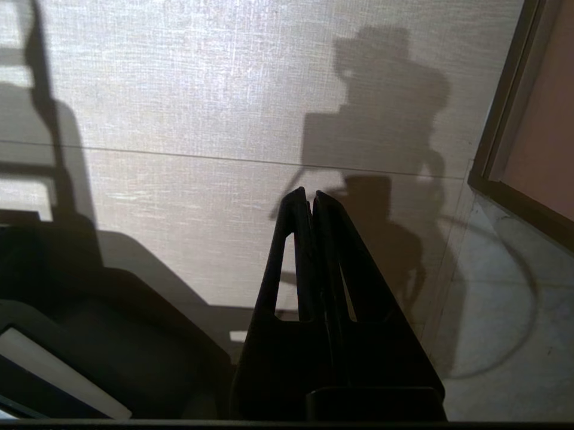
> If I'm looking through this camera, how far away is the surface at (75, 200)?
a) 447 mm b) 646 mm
a)
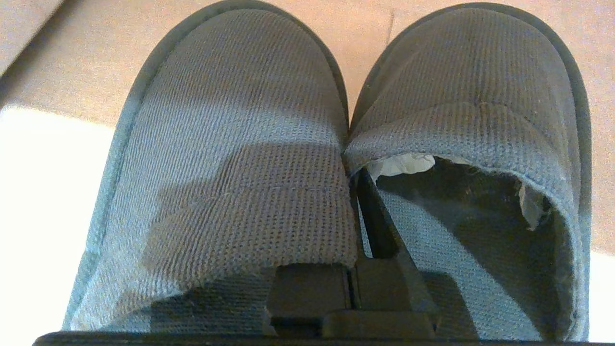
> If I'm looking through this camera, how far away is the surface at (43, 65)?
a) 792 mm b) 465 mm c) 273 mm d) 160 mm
c)
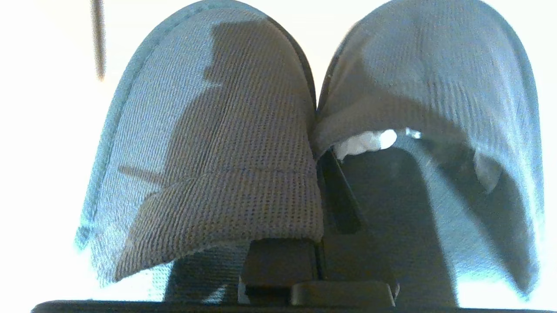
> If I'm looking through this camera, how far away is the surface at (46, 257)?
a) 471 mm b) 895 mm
a)
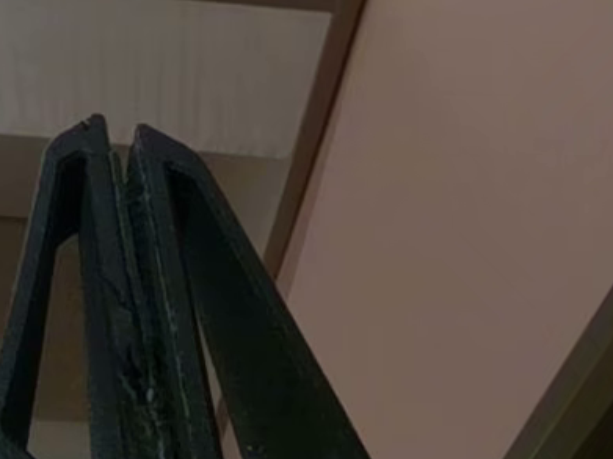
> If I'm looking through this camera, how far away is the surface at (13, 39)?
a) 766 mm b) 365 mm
a)
